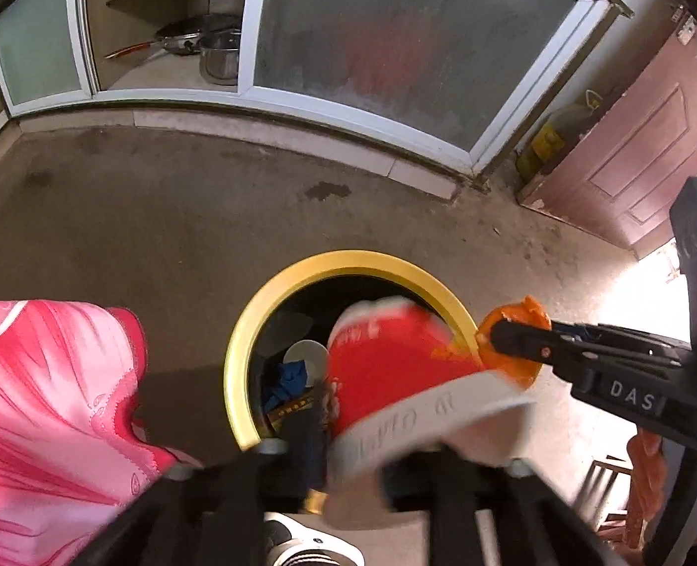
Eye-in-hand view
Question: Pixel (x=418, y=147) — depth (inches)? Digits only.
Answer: 26.0

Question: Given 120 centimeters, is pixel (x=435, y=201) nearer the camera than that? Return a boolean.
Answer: true

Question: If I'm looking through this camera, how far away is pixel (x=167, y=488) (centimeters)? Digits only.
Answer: 5.5

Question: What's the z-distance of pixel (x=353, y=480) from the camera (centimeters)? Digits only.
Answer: 7.3

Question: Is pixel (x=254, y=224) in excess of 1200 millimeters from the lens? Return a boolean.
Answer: false

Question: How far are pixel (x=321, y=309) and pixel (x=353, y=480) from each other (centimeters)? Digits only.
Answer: 31.5

